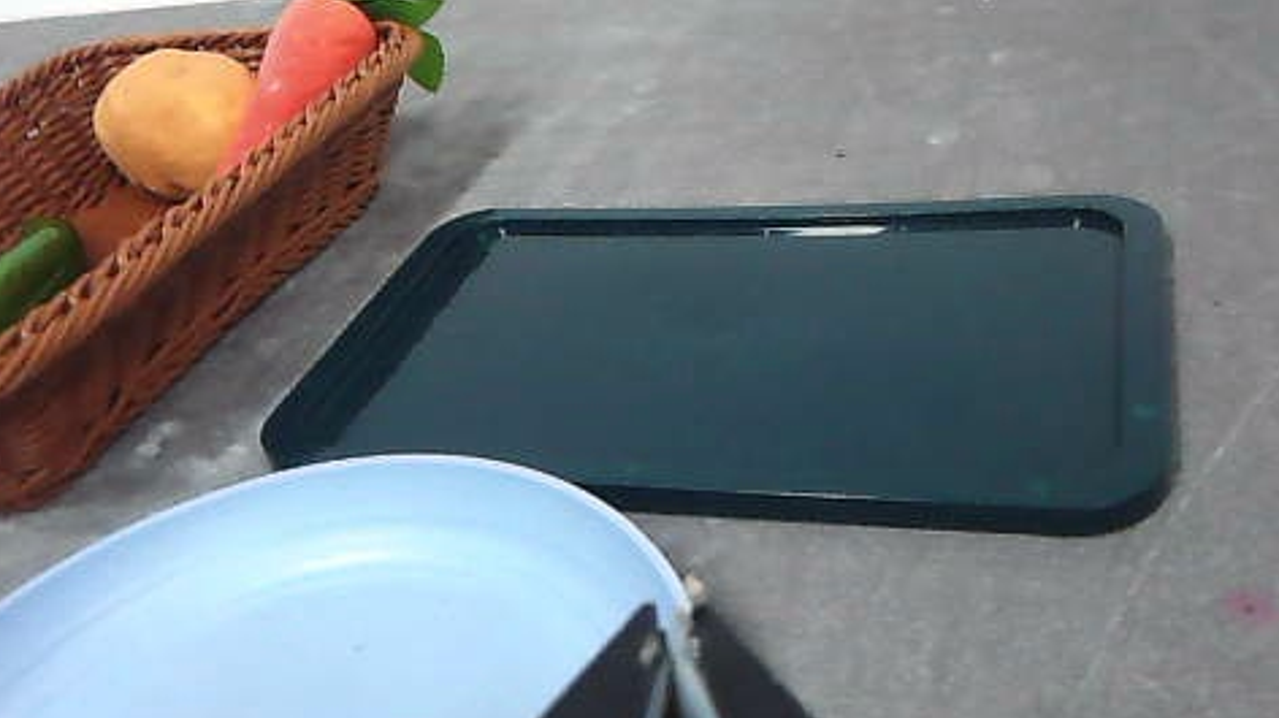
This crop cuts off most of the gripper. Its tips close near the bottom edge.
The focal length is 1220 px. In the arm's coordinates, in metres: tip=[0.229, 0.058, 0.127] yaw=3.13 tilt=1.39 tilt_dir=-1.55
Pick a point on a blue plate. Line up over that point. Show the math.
Blue plate: pixel (191, 676)
Going straight down, the gripper lands: below the picture
Offset right in the picture ~ -0.138 m
Offset up in the picture ~ 0.135 m
Picture right, in the arm's axes = (cos(yaw), sin(yaw)) = (cos(3.13), sin(3.13)) = (-1.000, 0.012)
Picture up, in the arm's axes = (-sin(yaw), cos(yaw)) = (-0.012, -1.000)
Move = offset right * picture right + offset up * picture up = -0.138 * (-1.000, 0.012) + 0.135 * (-0.012, -1.000) = (0.136, -0.137) m
Goal = tip + move = (0.229, 0.058) + (0.136, -0.137) = (0.365, -0.079) m
Length of the move = sqrt(0.136**2 + (-0.137)**2) = 0.193 m
Already lined up (within 0.02 m)? 0.193 >= 0.02, so no
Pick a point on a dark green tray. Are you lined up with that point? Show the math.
Dark green tray: pixel (760, 353)
Going straight down, the gripper lands: below the picture
Offset right in the picture ~ 0.013 m
Offset up in the picture ~ 0.245 m
Picture right, in the arm's axes = (cos(yaw), sin(yaw)) = (cos(3.13), sin(3.13)) = (-1.000, 0.012)
Picture up, in the arm's axes = (-sin(yaw), cos(yaw)) = (-0.012, -1.000)
Move = offset right * picture right + offset up * picture up = 0.013 * (-1.000, 0.012) + 0.245 * (-0.012, -1.000) = (-0.016, -0.245) m
Goal = tip + move = (0.229, 0.058) + (-0.016, -0.245) = (0.213, -0.187) m
Length of the move = sqrt((-0.016)**2 + (-0.245)**2) = 0.246 m
Lined up (within 0.02 m)? 0.246 >= 0.02, so no
